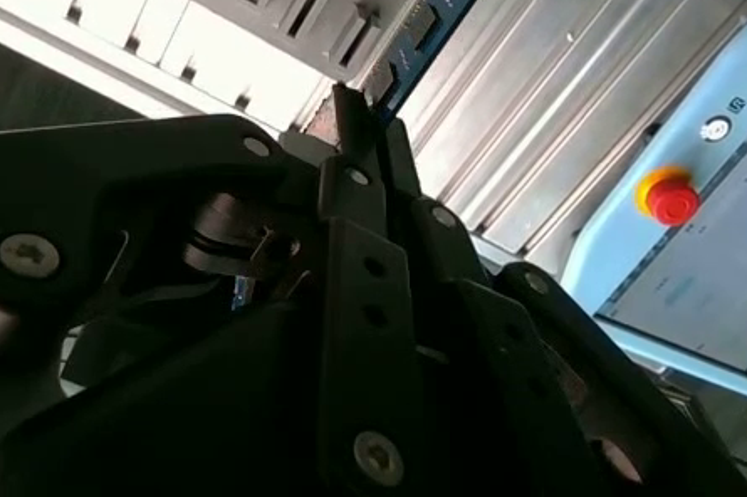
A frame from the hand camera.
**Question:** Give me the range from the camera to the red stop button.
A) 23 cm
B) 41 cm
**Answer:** B

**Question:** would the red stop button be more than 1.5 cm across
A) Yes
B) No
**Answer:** A

